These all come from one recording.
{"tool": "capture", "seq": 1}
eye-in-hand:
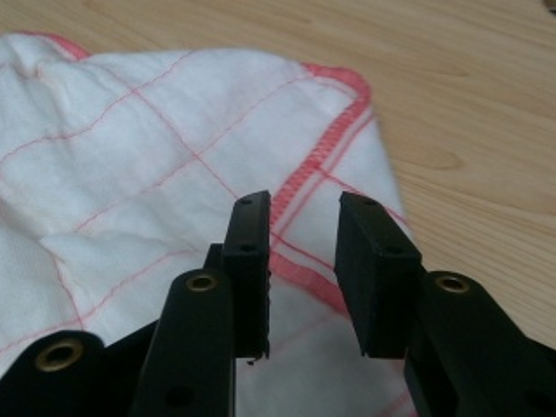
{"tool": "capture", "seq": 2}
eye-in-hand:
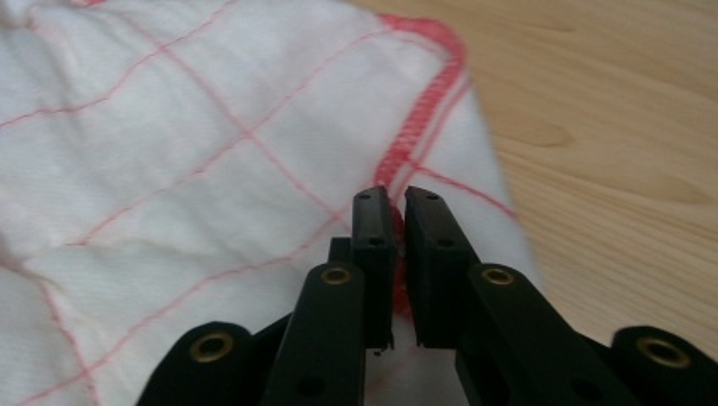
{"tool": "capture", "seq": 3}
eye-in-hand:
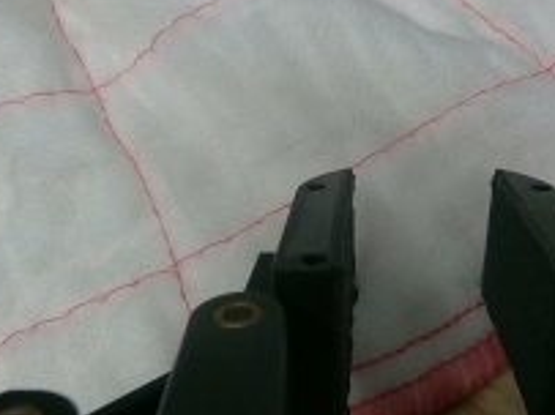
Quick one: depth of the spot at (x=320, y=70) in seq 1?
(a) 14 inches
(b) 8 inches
b

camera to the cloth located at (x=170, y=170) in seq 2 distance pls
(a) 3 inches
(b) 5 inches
b

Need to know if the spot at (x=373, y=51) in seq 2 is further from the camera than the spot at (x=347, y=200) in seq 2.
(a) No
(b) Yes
b

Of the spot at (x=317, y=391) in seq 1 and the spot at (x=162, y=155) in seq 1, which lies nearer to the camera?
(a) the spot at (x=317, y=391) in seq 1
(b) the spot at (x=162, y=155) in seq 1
a

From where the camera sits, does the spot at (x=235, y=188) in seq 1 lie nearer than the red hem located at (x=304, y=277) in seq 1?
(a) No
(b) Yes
a

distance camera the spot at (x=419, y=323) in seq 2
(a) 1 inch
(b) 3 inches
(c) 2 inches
b

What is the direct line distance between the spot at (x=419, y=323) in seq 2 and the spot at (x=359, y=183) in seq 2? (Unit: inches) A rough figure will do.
2 inches

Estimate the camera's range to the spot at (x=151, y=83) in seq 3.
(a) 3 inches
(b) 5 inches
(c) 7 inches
b

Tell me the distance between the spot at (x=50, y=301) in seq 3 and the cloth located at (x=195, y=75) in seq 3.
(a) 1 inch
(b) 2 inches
b

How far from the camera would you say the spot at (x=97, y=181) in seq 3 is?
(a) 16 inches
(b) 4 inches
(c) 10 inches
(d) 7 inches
b

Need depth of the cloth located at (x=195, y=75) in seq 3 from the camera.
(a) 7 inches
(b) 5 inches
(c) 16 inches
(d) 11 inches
b

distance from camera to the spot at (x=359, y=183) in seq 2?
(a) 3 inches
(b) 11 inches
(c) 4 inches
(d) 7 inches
c

